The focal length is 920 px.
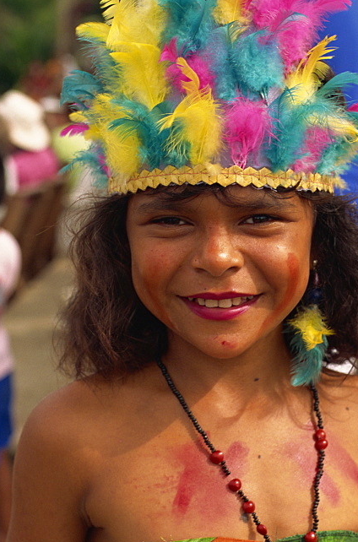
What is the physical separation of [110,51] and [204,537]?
76 cm

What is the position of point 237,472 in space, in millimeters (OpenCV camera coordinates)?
(95, 325, 1473)

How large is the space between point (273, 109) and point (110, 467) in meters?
0.61

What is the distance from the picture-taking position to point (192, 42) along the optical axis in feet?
4.53

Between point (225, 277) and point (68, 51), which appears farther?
point (68, 51)

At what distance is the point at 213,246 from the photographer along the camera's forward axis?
1356 mm

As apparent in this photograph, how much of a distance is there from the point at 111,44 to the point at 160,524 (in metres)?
0.73

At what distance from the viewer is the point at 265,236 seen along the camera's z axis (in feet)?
4.60

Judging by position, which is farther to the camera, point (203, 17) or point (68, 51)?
point (68, 51)

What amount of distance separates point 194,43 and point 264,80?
0.12 meters

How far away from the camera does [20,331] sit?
576 cm

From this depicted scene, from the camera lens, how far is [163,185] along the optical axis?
4.56 ft

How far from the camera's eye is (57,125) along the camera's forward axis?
897 centimetres

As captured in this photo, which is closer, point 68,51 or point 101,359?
point 101,359

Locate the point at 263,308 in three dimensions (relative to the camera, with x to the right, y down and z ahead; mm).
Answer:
(131, 58, 1424)

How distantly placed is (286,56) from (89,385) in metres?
0.61

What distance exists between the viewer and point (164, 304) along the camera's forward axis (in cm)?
142

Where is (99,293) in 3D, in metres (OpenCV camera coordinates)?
(-0.14, 0.04, 1.60)

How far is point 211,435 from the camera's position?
4.93ft

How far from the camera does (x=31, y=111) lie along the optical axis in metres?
6.78

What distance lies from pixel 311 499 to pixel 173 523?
0.23 metres
